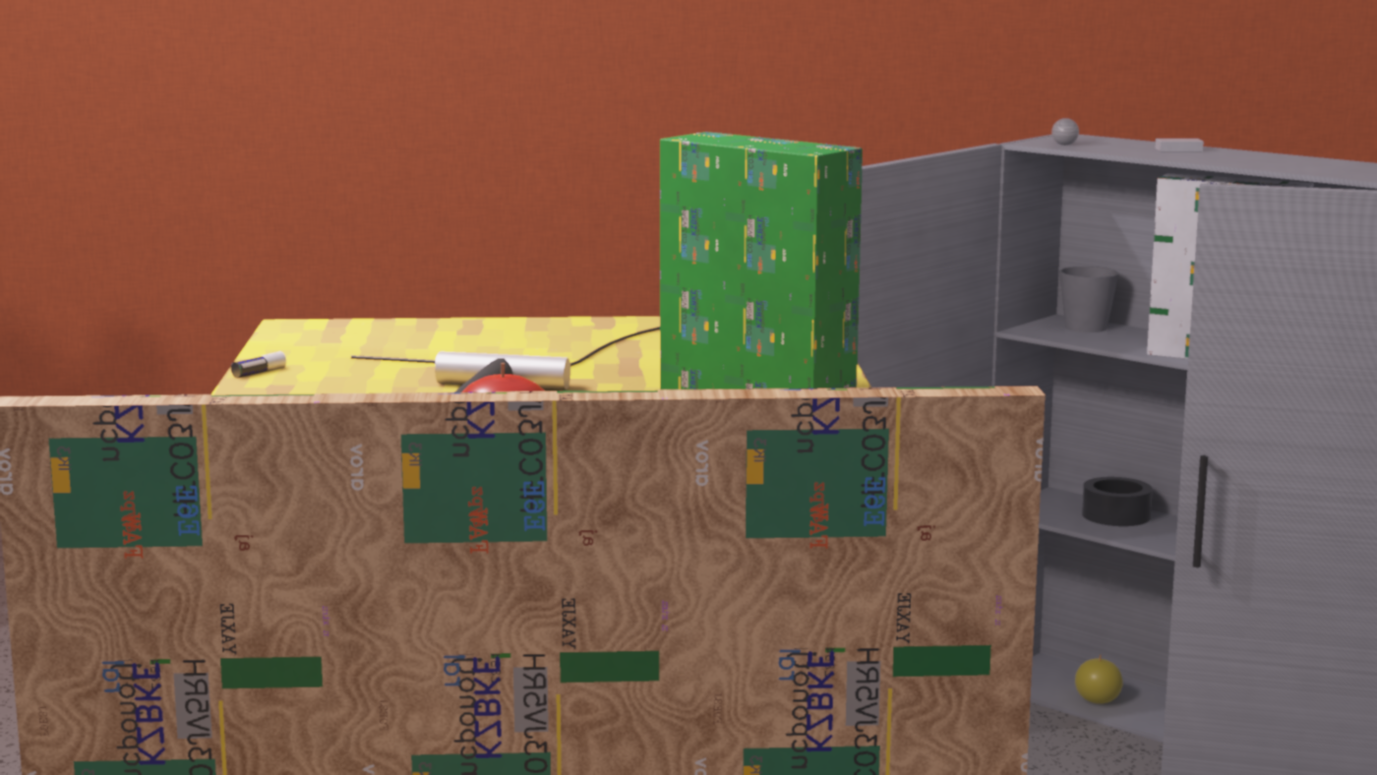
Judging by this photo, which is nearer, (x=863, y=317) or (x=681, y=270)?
(x=681, y=270)

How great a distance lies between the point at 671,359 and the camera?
1.665 meters

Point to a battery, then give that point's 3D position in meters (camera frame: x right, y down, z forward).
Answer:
(258, 365), at (-0.367, -0.019, 1.727)

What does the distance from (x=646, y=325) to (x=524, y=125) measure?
2541 mm

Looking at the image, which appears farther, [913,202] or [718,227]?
[913,202]

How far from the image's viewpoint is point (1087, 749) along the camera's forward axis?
301.8 centimetres

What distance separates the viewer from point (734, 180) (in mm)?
1588

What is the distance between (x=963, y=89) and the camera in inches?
174.96

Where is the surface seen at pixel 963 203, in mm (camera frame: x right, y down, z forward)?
(404, -271, 2982)

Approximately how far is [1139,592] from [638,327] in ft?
5.137

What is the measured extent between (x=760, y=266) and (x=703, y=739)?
0.528 metres

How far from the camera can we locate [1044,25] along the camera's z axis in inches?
174.09

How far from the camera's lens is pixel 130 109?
14.203 ft

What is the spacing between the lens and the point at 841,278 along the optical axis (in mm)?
1584

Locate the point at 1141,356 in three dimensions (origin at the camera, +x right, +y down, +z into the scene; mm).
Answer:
(659, -45, 2951)

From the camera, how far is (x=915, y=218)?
2895 mm

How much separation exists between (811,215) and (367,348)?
0.486 meters

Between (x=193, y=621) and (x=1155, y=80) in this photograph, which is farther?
(x=1155, y=80)
